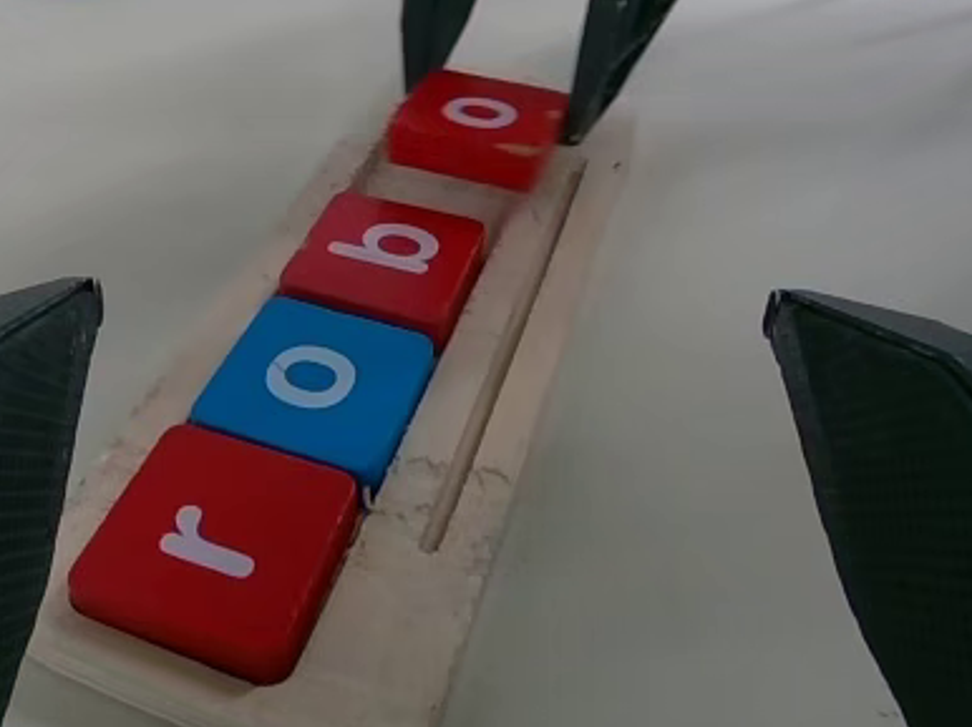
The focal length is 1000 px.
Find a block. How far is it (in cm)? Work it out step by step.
Position in the image: (212, 557)
Opposite edges: (115, 505), (328, 590)
Apparent size = √((328 - 115)² + (590 - 505)²) = 229 px
True size ≈ 3.0 cm
Distance = focal length × true size / apparent size = 1000 × 3.0 / 229 = 13.1 cm
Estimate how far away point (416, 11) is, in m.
0.21
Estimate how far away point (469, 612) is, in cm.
12.5
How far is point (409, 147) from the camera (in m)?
0.20
